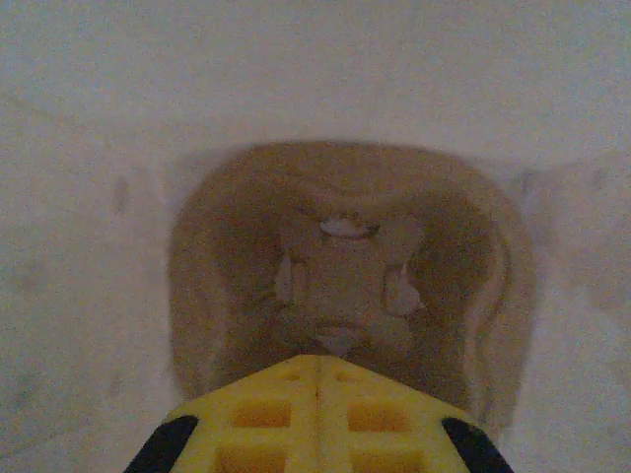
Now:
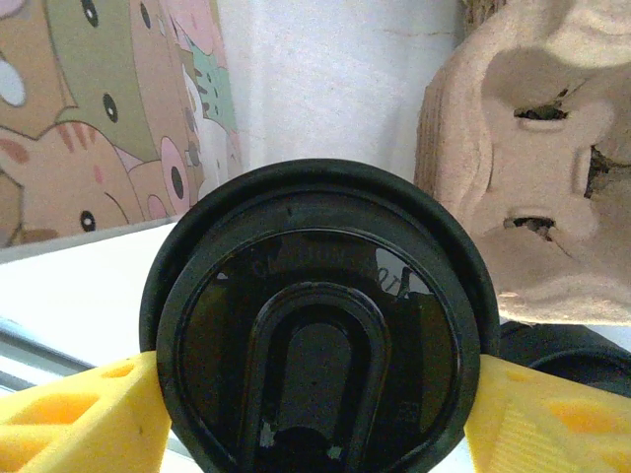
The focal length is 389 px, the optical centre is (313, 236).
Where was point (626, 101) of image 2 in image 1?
out of view
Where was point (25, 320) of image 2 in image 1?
out of view
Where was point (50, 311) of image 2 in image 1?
out of view
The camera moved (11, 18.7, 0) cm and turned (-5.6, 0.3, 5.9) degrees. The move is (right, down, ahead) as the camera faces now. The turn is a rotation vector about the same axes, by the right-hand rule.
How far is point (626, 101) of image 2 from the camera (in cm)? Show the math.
Same point in image 1: out of view, so can't triangulate
Estimated depth ≈ 14.8 cm
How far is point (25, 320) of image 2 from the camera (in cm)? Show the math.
Same point in image 1: out of view, so can't triangulate
Estimated depth ≈ 21.3 cm
